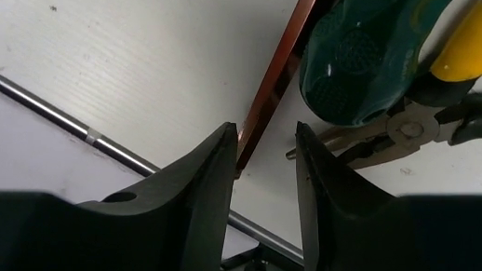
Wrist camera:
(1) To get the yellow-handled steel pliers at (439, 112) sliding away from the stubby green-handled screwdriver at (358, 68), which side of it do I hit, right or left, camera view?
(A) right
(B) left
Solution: B
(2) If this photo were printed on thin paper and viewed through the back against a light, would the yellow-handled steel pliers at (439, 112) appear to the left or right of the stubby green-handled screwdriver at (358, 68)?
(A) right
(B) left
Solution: B
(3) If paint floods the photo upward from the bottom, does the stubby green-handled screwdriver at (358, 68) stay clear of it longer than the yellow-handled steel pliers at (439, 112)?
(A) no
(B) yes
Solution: B
